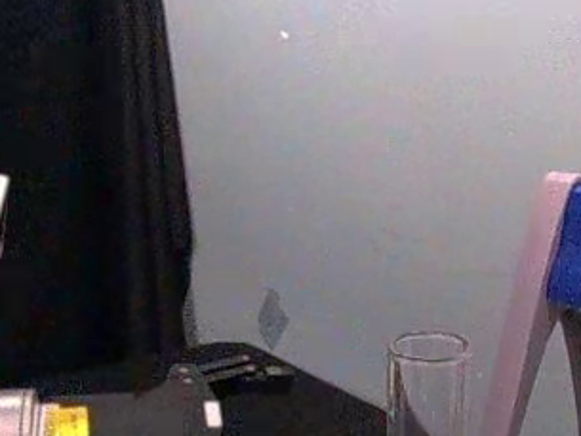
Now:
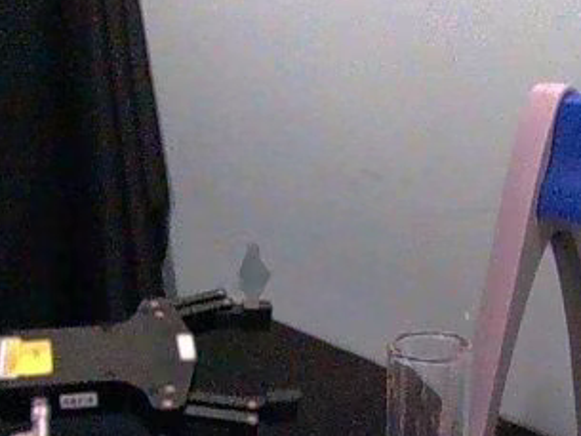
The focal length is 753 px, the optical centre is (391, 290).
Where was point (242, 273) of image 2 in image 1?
[262, 318]
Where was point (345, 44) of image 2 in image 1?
[368, 109]
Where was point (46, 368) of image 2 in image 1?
[83, 435]
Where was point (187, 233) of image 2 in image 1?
[209, 276]
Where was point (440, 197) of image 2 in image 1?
[456, 260]
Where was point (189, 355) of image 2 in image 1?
[216, 422]
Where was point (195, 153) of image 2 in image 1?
[219, 200]
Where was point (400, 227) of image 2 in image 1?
[417, 286]
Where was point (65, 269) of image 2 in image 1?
[90, 307]
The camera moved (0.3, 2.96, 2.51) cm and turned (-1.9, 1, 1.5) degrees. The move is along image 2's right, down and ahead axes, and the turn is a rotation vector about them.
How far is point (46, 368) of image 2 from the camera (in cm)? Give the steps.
In image 1: (83, 435)
Lens distortion: small
Corrected for the turn = (83, 435) rotated by (1.9, -1, -1.5) degrees = (73, 418)
Shift in y = 418 - 368 = 50 px
Pixels from centre = 418 - 290 = 128 px
Depth = (focal length × move down - pixels from centre × move ahead) / shift = (753 × 2.96 - 128 × 2.51) / 50 = (2228.88 - 321.28) / 50 = 1907.6 / 50 = 38.2 cm
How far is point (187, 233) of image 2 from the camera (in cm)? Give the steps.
In image 1: (209, 276)
Lens distortion: small
Corrected for the turn = (209, 276) rotated by (1.9, -1, -1.5) degrees = (194, 256)
Shift in y = 256 - 233 = 23 px
Pixels from centre = 256 - 290 = -34 px
Depth = (focal length × move down - pixels from centre × move ahead) / shift = (753 × 2.96 - (-34) × 2.51) / 23 = (2228.88 - (-85.34)) / 23 = 2314.22 / 23 = 100.6 cm
